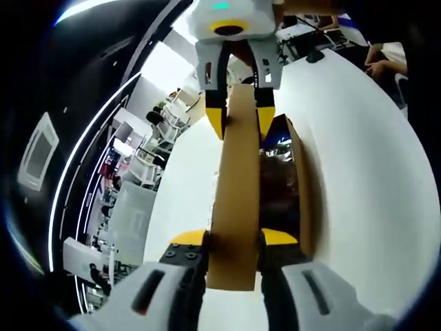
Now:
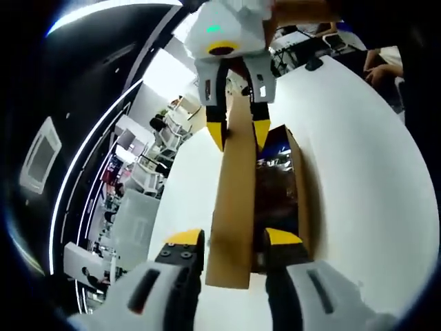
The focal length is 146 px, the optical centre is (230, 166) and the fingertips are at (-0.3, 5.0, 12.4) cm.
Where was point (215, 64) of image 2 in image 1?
[217, 46]
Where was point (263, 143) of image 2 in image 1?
[266, 131]
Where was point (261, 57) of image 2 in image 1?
[268, 41]
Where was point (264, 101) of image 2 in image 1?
[270, 87]
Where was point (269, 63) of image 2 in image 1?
[275, 48]
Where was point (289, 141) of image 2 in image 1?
[289, 130]
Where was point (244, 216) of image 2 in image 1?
[247, 209]
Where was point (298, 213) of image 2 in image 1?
[299, 205]
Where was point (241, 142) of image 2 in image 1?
[242, 130]
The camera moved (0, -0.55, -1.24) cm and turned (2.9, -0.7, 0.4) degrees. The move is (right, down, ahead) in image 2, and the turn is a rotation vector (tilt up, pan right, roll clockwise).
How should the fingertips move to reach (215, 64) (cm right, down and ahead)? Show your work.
Match in image 1: (217, 46)
Lens distortion: too large to triangulate
Depth ≈ 14.2 cm
Right of the camera ≈ -1.8 cm
Down from the camera ≈ -12.3 cm
Offset = (right, down, depth) − fingertips = (-1.8, -12.3, 14.2) − (-0.3, 5.0, 12.4) = (-1.5, -17.3, 1.8) cm
Between the fingers? no
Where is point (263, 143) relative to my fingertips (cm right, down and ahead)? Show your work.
Match in image 1: (266, 131)
Lens distortion: small
Corrected for the turn = (266, 131) rotated by (-2.9, 0.7, -0.4) degrees = (267, 138)
Shift in y = 138 − 143 = -5 px, too small to triangulate
Depth ≈ 19.4 cm
Right of the camera ≈ 4.5 cm
Down from the camera ≈ -3.2 cm
Offset = (right, down, depth) − fingertips = (4.5, -3.2, 19.4) − (-0.3, 5.0, 12.4) = (4.8, -8.2, 7.0) cm
Between the fingers? no
